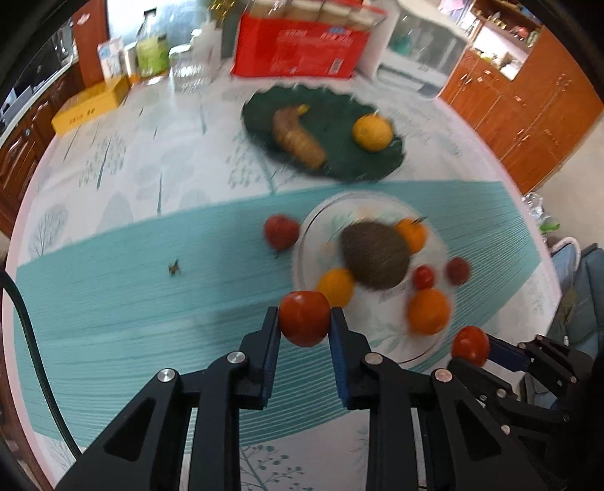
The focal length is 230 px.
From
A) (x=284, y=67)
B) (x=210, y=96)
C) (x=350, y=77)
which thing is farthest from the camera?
(x=350, y=77)

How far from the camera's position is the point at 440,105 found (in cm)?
53.4

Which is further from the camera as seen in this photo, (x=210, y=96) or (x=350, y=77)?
(x=350, y=77)

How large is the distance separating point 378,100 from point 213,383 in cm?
56.5

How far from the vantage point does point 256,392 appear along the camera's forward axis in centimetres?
6.8

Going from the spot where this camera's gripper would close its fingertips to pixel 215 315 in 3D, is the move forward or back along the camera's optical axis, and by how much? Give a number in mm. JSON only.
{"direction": "forward", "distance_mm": 53}

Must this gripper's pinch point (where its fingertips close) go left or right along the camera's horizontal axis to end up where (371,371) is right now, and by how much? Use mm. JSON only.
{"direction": "right", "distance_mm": 25}

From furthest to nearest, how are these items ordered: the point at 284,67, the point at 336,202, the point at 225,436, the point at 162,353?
the point at 284,67 > the point at 336,202 > the point at 162,353 > the point at 225,436

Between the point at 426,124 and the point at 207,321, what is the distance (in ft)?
1.867

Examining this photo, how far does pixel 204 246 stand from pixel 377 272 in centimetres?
15.7

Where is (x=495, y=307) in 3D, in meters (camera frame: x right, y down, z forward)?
(0.287, 0.076, 0.245)

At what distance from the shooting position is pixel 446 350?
0.207m

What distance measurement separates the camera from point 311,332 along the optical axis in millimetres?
110

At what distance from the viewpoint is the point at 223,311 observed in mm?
186

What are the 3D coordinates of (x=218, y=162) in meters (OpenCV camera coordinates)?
(-0.099, -0.113, 0.253)

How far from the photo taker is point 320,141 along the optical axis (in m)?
0.290

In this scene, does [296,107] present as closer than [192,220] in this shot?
No

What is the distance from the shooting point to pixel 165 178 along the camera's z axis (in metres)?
0.231

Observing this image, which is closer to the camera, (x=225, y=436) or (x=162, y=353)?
(x=225, y=436)

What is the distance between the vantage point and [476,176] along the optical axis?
0.375 metres

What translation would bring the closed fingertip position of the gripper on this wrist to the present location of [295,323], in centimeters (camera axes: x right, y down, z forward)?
(-0.2, -0.2, -2.2)

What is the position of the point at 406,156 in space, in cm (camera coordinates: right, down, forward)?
(17.6, -16.5, 33.2)

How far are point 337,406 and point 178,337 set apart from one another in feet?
0.488

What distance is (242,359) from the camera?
0.078 m

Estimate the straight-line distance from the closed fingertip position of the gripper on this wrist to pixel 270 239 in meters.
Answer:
0.090

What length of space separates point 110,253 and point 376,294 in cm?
27.9

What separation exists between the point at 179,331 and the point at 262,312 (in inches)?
2.97
